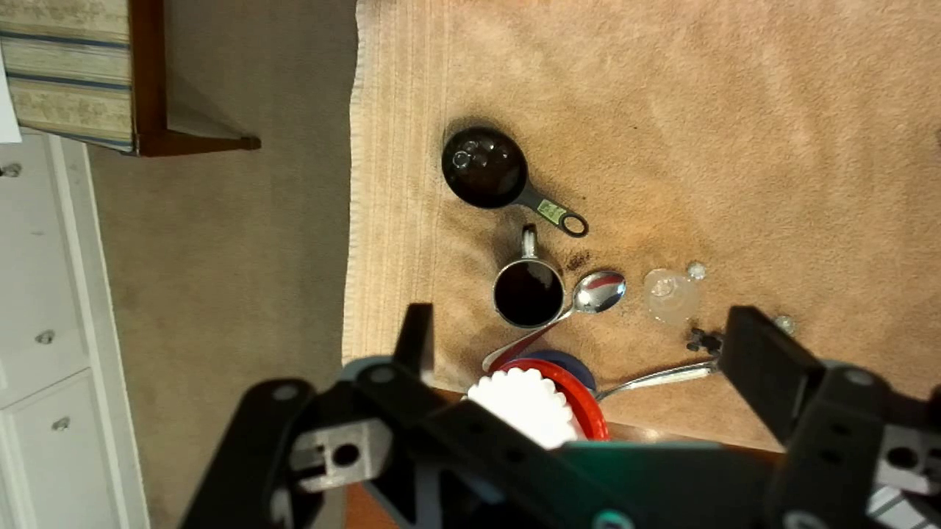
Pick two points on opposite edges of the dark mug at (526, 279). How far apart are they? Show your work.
True size ≈ 6.7 cm
Opposite edges: (493, 296), (552, 266)
Size in pixels = sqrt((552 - 493)^2 + (296 - 266)^2) = 66 px
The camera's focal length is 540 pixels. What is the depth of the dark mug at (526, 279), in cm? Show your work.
Distance = focal length * true size / size in pixels = 540 * 6.7 / 66 = 54.8 cm
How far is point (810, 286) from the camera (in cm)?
57.0
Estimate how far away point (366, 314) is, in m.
0.656
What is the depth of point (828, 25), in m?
0.513
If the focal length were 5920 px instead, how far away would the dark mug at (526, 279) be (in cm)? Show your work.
Distance = focal length * true size / size in pixels = 5920 * 6.7 / 66 = 601.0 cm
